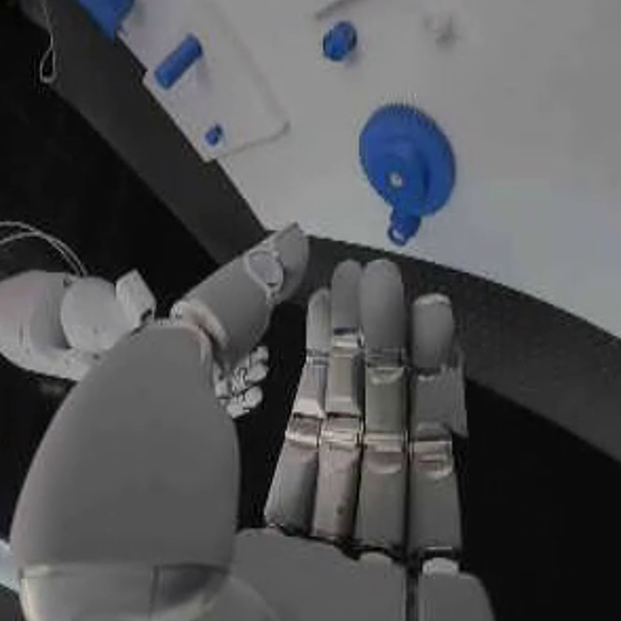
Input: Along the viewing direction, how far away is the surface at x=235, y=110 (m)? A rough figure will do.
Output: Approximately 0.22 metres.
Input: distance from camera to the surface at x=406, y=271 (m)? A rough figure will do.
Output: Approximately 0.26 metres.
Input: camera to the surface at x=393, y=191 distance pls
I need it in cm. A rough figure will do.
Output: Approximately 17 centimetres.
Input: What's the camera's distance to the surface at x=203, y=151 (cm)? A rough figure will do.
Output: Approximately 29 centimetres.
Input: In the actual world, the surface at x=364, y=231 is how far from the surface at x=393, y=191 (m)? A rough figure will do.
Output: Approximately 0.09 metres.
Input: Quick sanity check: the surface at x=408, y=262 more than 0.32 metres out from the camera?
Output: Nope.
